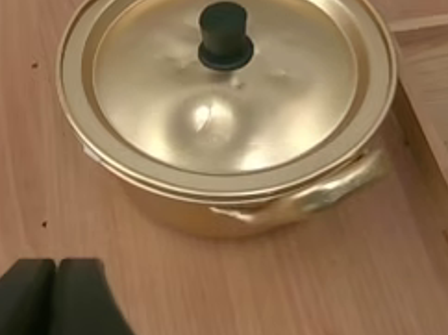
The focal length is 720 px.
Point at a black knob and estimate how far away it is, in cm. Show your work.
Pixel: (226, 47)
Opposite edges: (225, 2), (225, 69)
Size in the image = 69 − 2 = 67 px
True size ≈ 3.3 cm
Depth = focal length × true size ÷ size in the image = 720 × 3.3 ÷ 67 = 35.5 cm
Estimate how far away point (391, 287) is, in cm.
35.7
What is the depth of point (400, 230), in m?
0.376
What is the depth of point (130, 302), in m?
0.366
